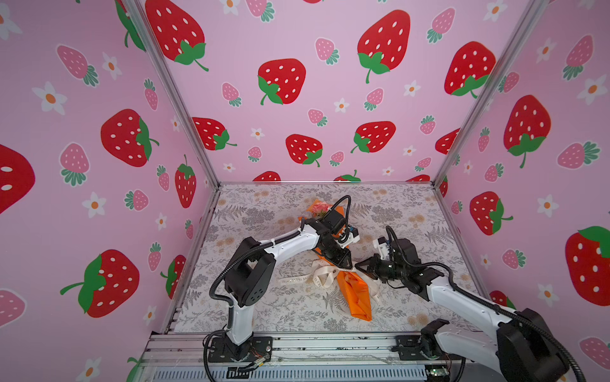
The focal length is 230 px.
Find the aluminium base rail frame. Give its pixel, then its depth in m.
(169, 357), 0.743 m
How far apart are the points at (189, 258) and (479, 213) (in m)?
1.242
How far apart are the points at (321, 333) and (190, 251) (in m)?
0.667
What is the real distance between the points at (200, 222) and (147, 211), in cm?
37.9
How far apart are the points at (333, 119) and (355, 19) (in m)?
0.349
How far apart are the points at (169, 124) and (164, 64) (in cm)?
20.6
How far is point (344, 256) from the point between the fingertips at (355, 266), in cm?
9.7
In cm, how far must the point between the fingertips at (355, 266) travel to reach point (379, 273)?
10.8
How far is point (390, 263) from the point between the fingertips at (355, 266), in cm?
13.9
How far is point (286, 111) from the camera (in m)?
0.963
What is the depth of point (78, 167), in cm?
54.7
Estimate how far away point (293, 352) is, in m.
0.754
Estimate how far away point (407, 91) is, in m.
0.915
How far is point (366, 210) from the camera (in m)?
1.134
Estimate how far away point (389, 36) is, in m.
0.776
